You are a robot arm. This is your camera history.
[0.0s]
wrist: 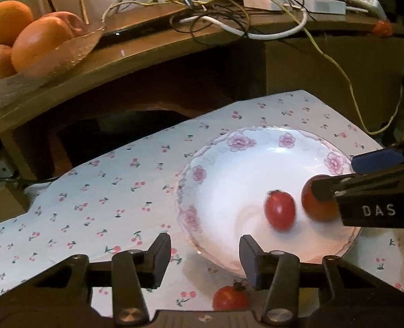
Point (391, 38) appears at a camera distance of 39.3 centimetres.
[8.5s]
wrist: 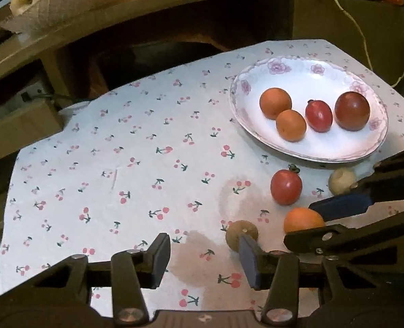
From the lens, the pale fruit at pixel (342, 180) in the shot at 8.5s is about 19.6 centimetres away.
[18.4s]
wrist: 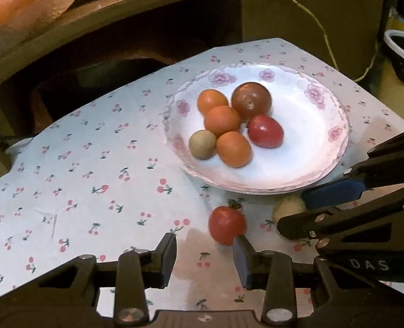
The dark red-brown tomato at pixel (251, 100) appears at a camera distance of 23.4 centimetres.
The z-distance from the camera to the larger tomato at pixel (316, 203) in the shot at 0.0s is 20.1 centimetres.
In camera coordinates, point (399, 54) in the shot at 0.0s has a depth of 42.3 centimetres.
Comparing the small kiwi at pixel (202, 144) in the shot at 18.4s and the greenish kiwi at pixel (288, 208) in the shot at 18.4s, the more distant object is the small kiwi.
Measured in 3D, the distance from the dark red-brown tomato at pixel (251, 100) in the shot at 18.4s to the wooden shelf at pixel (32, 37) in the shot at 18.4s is 27.1 centimetres.
